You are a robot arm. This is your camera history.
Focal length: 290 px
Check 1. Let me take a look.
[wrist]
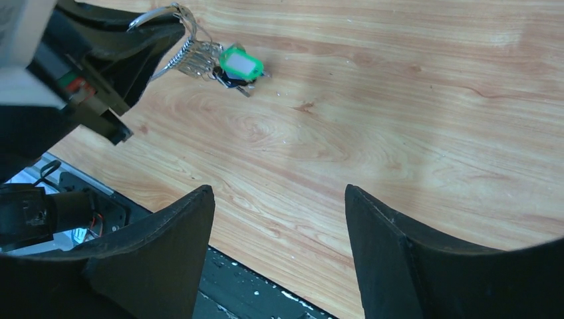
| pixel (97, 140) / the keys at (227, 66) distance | 36.3 cm. |
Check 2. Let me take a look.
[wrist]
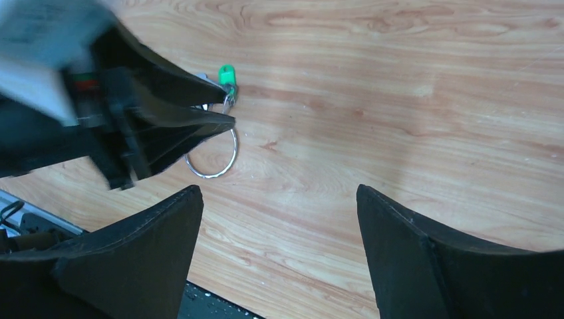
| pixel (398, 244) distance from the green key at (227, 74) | 33.0 cm. |
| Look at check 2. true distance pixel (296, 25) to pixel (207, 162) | 20.8 cm. |
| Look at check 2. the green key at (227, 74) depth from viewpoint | 37.5 cm. |
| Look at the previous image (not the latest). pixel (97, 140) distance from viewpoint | 48.7 cm. |
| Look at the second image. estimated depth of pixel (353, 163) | 31.3 cm. |
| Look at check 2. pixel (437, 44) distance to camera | 28.8 cm. |
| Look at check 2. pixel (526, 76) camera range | 25.9 cm. |
